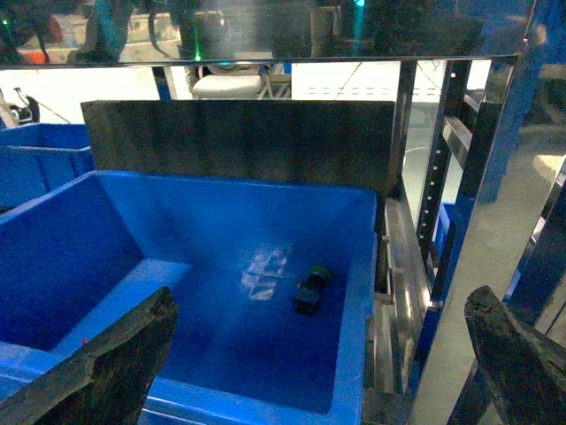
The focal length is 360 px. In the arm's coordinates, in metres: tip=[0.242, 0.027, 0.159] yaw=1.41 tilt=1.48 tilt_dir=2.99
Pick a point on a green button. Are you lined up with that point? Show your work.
Green button: pixel (312, 289)
Spot straight below the gripper: below the image
Error right in the image ~ -0.008 m
Error up in the image ~ 0.298 m
Image right, in the arm's axes = (cos(yaw), sin(yaw)) = (cos(1.41), sin(1.41)) = (0.160, 0.987)
Image up, in the arm's axes = (-sin(yaw), cos(yaw)) = (-0.987, 0.160)
Move = error right * image right + error up * image up = -0.008 * (0.160, 0.987) + 0.298 * (-0.987, 0.160) = (-0.295, 0.040) m
New position = tip + move = (0.242, 0.027) + (-0.295, 0.040) = (-0.053, 0.067) m
Distance to move = sqrt((-0.295)**2 + 0.040**2) = 0.298 m
Lined up (within 0.02 m)? 0.298 >= 0.02, so no
